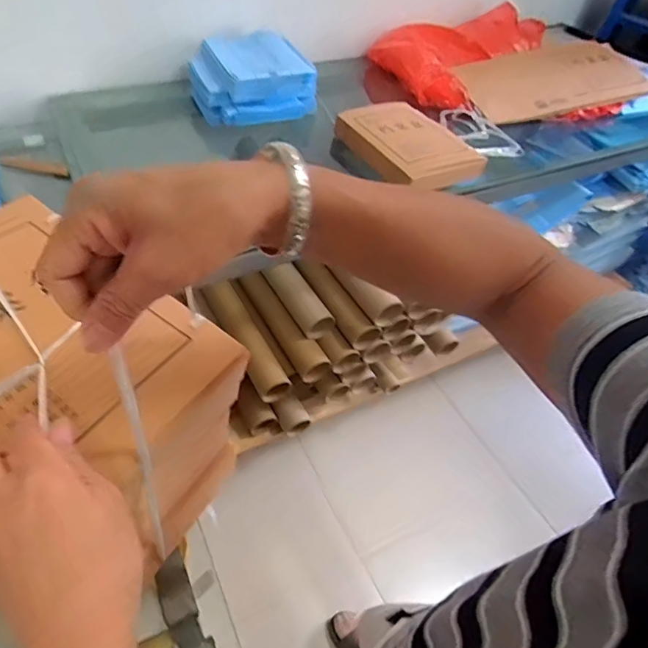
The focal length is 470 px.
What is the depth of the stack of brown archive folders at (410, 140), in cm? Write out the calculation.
Edge pixels: (344, 111), (461, 182)
Physical span ≈ 33.0 cm
Span in pixels = √((461 - 344)² + (182 - 111)²) = 137 px
Distance from the camera = focal length · physical span / span in pixels = 470 · 33.0 / 137 = 113.2 cm
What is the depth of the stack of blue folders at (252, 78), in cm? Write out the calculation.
Edge pixels: (189, 78), (317, 78)
Physical span ≈ 35.5 cm
Span in pixels = 317 - 189 = 128 px
Distance from the camera = focal length · physical span / span in pixels = 470 · 35.5 / 128 = 130.4 cm
